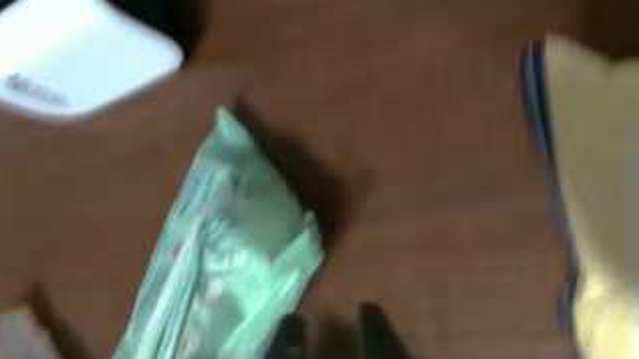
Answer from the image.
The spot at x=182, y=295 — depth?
Close to 21.2 centimetres.
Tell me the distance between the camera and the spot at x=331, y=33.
I'd say 23.0 centimetres.
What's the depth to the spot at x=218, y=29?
It's about 26.1 centimetres away.
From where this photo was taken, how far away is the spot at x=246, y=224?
Roughly 20.5 centimetres.
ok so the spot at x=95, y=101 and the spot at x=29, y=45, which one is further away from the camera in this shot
It would be the spot at x=95, y=101.
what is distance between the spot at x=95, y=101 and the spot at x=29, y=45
Roughly 5.4 centimetres in a straight line.
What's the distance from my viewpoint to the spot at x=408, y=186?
Approximately 21.1 centimetres.
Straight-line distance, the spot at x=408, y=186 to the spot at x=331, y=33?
Straight line: 6.2 centimetres.
